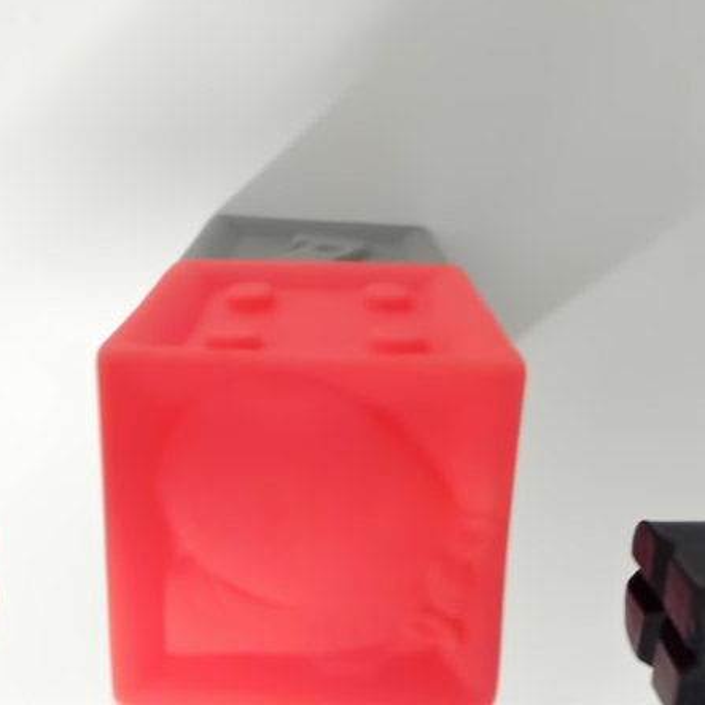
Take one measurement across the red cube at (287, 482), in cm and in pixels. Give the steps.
Actual size ≈ 5.3 cm
Opposite edges: (105, 482), (511, 482)
Size in pixels = 511 - 105 = 406 px
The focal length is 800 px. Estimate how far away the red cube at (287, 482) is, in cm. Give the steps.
Depth = focal length × actual size / size in pixels = 800 × 5.3 / 406 = 10.4 cm
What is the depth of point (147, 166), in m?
0.198
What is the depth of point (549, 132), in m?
0.196
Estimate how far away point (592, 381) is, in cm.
21.5
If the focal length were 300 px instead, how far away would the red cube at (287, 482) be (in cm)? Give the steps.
Depth = focal length × actual size / size in pixels = 300 × 5.3 / 406 = 3.9 cm
